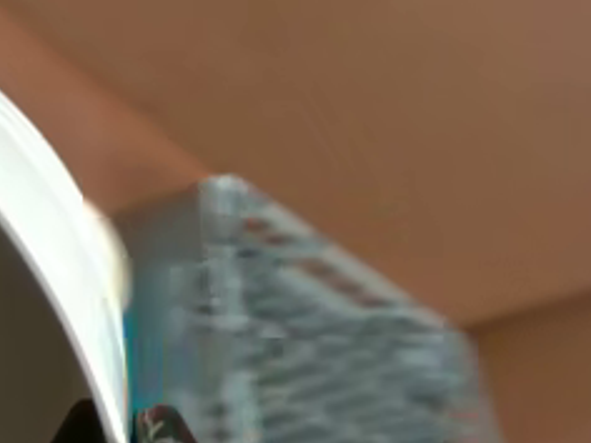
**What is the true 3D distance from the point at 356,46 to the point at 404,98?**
9.4 cm

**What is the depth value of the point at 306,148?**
85.3 cm

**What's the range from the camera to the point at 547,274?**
116.0 cm

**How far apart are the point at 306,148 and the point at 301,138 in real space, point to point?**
1.7 cm

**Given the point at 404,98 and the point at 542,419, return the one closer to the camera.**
the point at 404,98

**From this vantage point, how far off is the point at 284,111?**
79.7 cm

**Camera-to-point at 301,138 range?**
84.0 cm

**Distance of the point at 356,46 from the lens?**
73.7 cm

